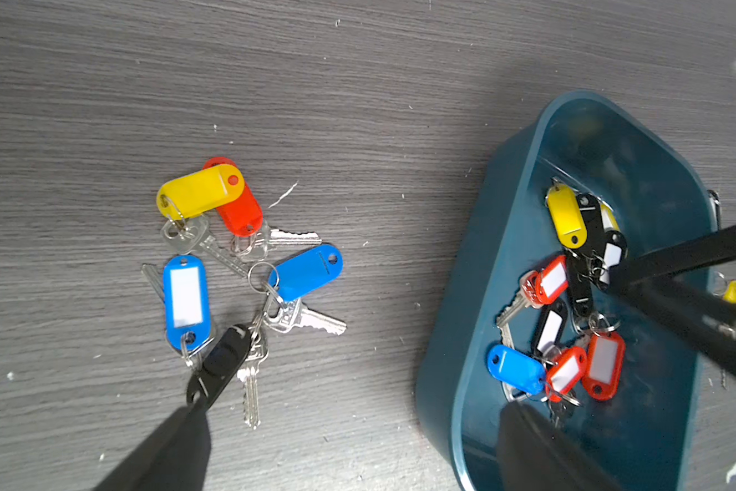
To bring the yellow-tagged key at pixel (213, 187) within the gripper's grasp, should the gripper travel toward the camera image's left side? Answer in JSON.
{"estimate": "yes"}
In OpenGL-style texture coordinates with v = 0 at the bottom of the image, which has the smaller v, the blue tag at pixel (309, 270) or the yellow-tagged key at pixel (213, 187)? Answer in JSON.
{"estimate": "the blue tag"}
